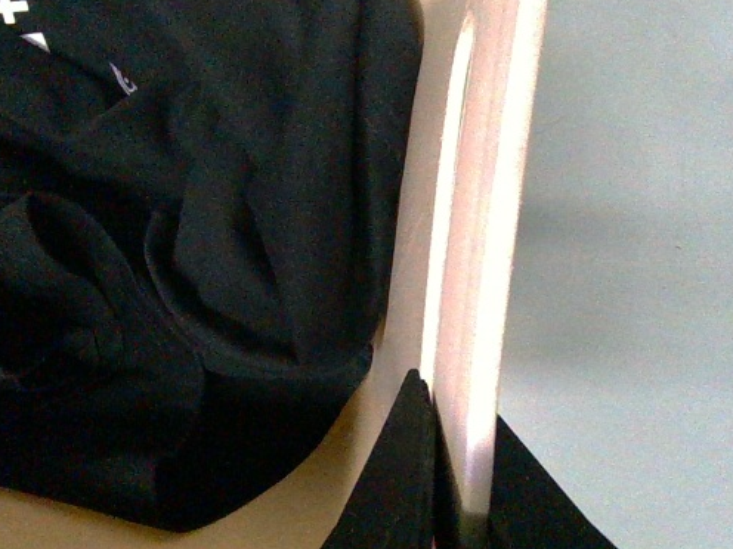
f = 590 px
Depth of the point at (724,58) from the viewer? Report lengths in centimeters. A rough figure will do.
34 centimeters from the camera.
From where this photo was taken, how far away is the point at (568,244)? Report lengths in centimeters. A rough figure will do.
Looks like 35 centimeters.
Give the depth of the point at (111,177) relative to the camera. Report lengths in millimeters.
Estimated at 247 millimeters.
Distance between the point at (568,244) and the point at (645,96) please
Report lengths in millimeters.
I get 100 millimeters.
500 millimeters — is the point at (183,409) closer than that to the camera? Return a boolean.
true
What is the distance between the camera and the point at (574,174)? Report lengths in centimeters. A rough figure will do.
It's roughly 35 centimeters from the lens.
